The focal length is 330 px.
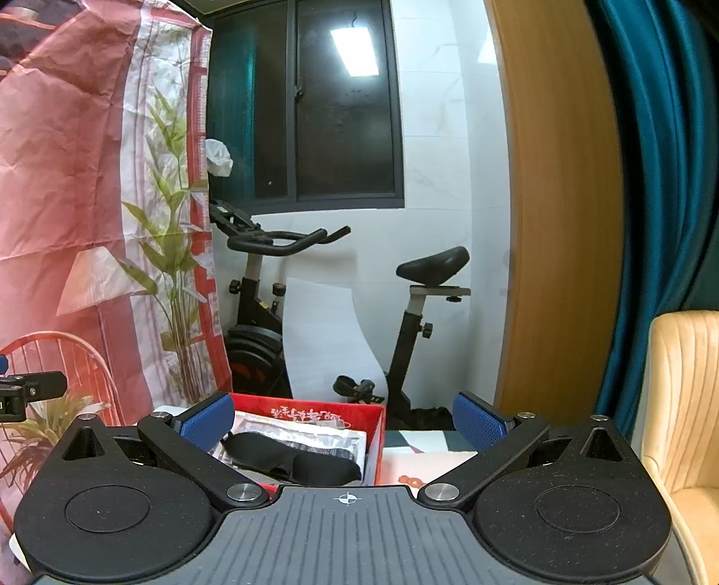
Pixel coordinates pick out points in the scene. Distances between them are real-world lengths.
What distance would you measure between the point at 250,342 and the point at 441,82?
1.309 metres

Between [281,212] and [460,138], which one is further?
[281,212]

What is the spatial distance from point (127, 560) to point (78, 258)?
72.9 cm

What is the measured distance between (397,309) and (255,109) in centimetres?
125.5

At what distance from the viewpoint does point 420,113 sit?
116.0 centimetres

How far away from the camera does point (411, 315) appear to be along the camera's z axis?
3.607 ft

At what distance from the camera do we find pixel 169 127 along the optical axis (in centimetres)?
75.5

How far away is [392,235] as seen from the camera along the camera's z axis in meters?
1.325

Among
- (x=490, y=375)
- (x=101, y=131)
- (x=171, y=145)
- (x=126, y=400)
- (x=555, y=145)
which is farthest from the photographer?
(x=490, y=375)

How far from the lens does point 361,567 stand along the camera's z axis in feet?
0.130

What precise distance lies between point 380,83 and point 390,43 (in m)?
0.233

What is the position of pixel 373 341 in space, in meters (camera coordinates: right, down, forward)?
(0.128, 0.108, 1.423)

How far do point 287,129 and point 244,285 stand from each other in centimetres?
82.0

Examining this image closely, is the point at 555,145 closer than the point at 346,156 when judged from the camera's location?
Yes

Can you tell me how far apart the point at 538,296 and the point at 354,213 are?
840 millimetres

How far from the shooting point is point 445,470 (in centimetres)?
56.7

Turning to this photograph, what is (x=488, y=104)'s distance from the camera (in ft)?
2.633

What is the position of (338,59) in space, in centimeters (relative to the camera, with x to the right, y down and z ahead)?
(-2.3, -124.6, 128.7)

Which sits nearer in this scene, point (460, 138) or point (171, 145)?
point (171, 145)

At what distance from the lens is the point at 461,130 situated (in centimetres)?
114.7

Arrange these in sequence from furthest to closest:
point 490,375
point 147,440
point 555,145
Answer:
point 490,375
point 555,145
point 147,440

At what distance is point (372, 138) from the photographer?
1.373 meters

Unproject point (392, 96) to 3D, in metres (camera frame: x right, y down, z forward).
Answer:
(0.222, -1.000, 1.287)
